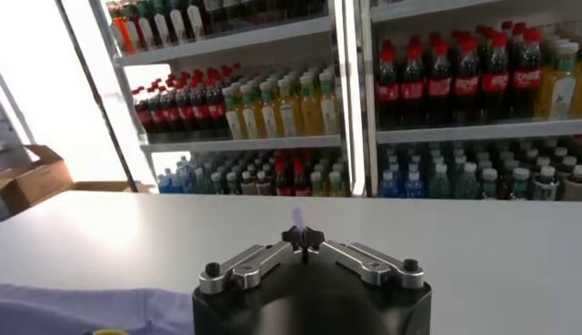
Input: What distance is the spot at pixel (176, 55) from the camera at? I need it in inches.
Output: Roughly 43 in.
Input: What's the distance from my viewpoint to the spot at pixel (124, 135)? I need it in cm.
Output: I'd estimate 223 cm.
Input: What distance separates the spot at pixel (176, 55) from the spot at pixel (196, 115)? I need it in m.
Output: Around 0.22 m, point to point.
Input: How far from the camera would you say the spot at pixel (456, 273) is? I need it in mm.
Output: The camera is 327 mm from the spot at pixel (456, 273).
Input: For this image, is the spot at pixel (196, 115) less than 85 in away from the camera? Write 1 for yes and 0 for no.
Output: 1
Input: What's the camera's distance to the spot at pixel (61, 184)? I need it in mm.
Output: It's about 2368 mm away.
